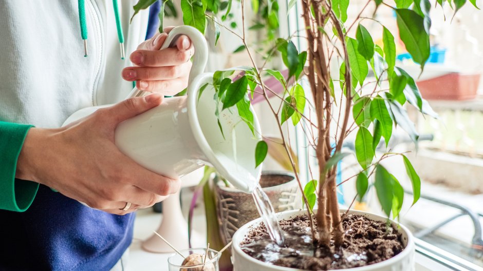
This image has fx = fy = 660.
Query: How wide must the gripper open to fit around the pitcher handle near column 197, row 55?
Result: ~5.6 centimetres
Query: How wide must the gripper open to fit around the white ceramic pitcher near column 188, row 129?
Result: ~15.3 centimetres
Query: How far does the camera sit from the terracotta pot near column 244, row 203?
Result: ~101.6 centimetres
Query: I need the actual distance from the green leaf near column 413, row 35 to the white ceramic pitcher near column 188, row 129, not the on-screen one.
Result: ~24.5 centimetres
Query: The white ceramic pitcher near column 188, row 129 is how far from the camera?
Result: ~68.5 centimetres
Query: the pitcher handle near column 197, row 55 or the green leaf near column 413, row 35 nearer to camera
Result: the green leaf
